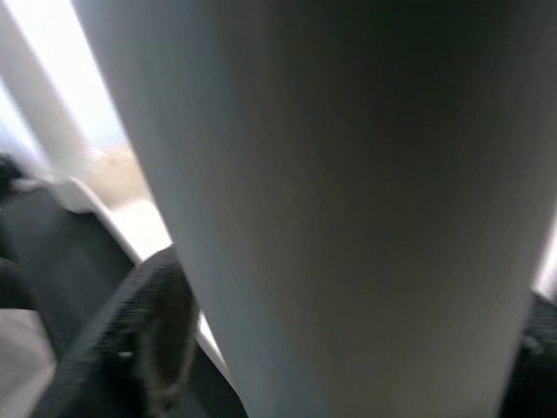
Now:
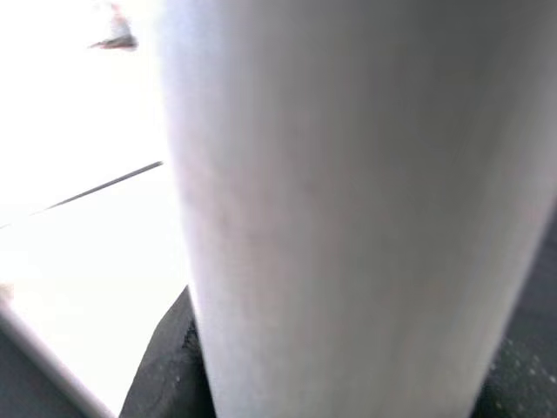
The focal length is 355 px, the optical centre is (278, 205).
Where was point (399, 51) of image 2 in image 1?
out of view
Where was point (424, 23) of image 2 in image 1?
out of view
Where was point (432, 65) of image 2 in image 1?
out of view
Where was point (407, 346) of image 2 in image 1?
out of view
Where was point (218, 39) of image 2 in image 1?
out of view
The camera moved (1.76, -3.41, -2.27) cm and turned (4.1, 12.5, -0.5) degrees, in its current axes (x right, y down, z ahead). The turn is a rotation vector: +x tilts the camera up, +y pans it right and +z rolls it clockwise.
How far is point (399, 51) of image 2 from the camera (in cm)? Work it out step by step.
In image 1: out of view, so can't triangulate
Estimated depth ~ 5.3 cm
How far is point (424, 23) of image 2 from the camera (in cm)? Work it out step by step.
In image 1: out of view, so can't triangulate
Estimated depth ~ 5.3 cm
